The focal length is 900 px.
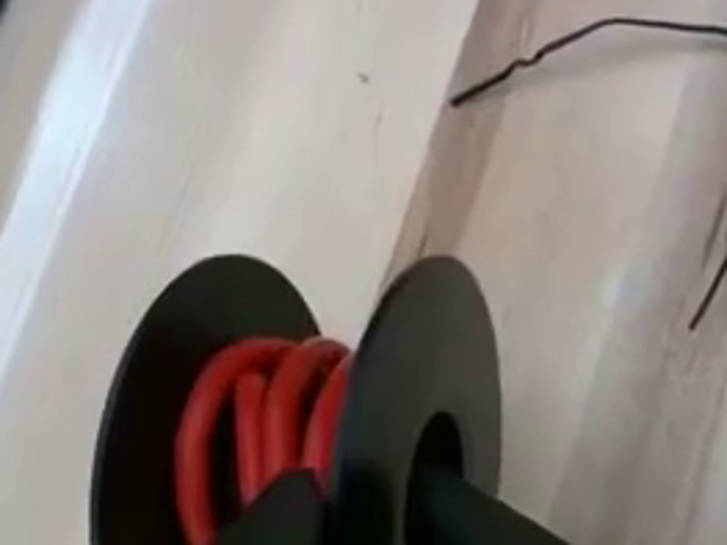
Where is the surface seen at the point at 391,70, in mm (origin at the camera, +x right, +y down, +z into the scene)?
(5, -41, 193)

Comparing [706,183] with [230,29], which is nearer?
[706,183]

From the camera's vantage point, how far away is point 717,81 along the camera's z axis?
0.546 feet

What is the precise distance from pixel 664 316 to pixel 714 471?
0.027 m

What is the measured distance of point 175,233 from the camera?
0.655ft

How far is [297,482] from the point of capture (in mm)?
98

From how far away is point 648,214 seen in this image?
16.2 cm

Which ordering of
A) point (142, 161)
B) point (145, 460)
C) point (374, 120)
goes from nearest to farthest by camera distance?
point (145, 460) < point (374, 120) < point (142, 161)

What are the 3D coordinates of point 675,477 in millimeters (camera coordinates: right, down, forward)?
(49, 33, 145)

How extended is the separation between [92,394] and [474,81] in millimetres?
104

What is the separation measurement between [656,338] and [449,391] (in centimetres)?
5.1

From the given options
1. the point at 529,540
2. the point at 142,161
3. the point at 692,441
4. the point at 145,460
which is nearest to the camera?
the point at 529,540

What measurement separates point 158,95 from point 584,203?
0.347 ft

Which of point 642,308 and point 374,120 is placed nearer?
point 642,308

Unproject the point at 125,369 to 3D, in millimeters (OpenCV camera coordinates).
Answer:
(-31, 13, 115)

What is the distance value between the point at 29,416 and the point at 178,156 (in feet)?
0.227

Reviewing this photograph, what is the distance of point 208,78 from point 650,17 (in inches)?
3.77

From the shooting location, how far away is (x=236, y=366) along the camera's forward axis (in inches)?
4.74

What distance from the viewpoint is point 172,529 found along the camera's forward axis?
0.367 ft

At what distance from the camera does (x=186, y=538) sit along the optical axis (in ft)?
0.365

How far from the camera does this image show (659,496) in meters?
0.145

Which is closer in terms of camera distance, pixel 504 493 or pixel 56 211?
pixel 504 493

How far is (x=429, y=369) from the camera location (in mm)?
113
